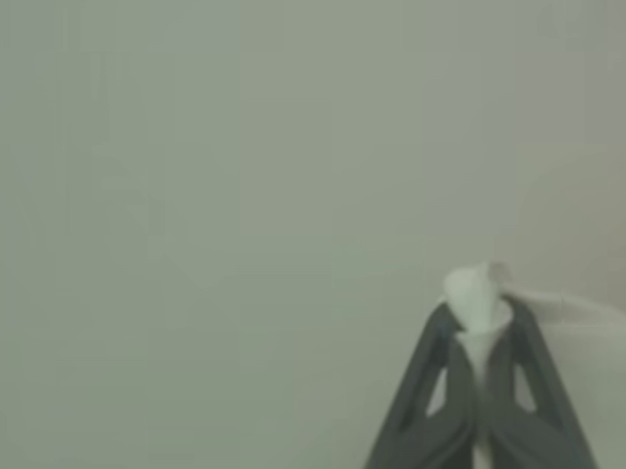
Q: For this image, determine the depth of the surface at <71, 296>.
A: ~0.340 m
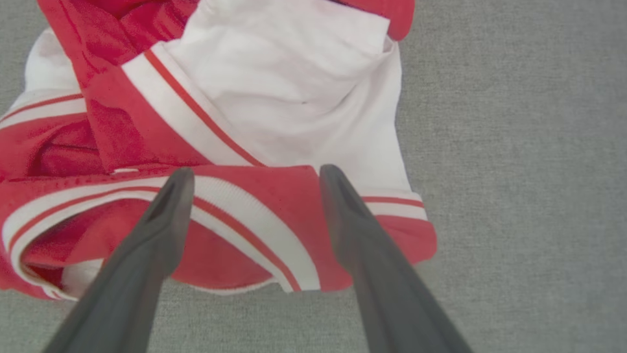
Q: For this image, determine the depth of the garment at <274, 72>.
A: ~0.142 m
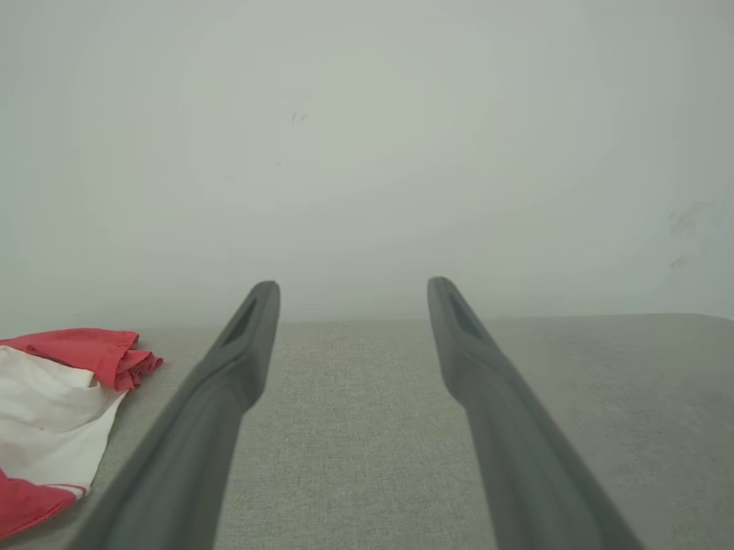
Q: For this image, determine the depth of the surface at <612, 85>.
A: ~0.584 m
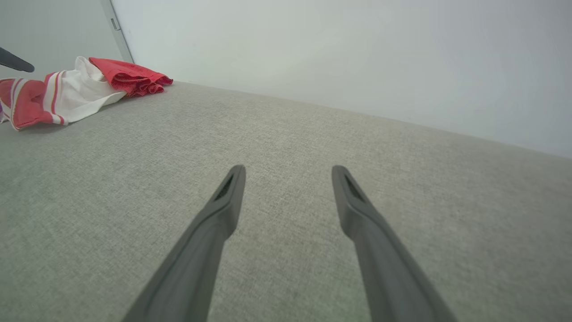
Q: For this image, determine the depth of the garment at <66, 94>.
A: ~0.319 m
